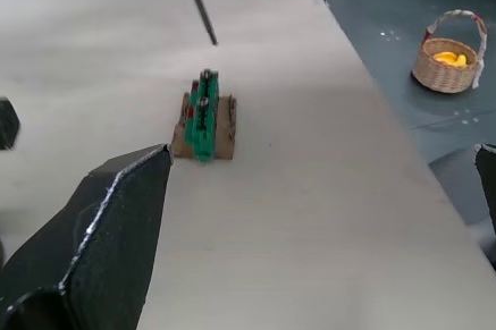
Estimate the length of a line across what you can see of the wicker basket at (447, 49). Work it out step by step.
Real size: about 18.6 cm
Edges: (422, 42), (482, 60)
Apparent size = sqrt((482 - 422)^2 + (60 - 42)^2) = 63 px
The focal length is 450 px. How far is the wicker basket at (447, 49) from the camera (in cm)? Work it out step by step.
Depth = focal length * real size / apparent size = 450 * 18.6 / 63 = 132.9 cm
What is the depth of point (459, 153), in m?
0.361
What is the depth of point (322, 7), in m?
0.296
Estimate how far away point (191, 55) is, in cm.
24.7
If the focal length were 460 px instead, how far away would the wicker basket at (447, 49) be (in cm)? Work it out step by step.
Depth = focal length * real size / apparent size = 460 * 18.6 / 63 = 135.8 cm
